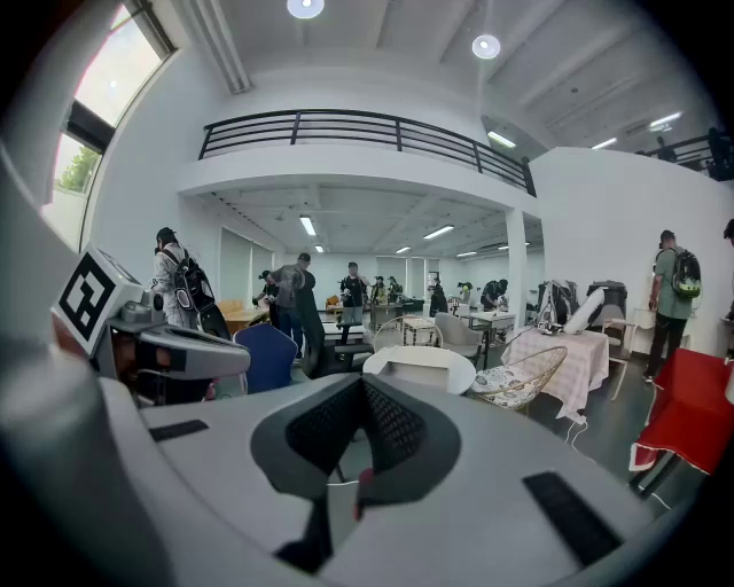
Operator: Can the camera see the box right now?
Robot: yes
